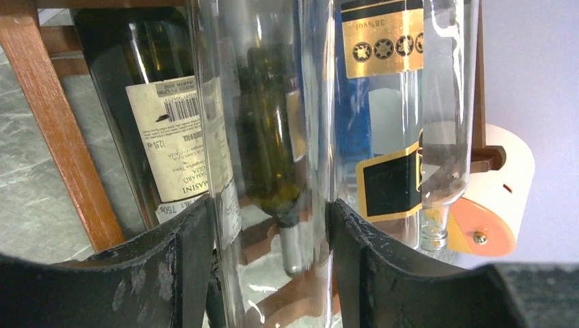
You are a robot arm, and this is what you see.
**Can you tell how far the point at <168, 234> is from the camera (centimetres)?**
9.1 centimetres, roughly.

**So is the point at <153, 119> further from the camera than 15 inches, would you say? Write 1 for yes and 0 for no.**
0

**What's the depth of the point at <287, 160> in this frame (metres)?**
It's roughly 0.134 metres from the lens.

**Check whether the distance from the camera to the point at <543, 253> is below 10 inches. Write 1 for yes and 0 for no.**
0

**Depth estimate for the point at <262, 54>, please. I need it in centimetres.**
It's 12.2 centimetres away.

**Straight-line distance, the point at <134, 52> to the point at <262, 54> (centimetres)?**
I get 10.0 centimetres.

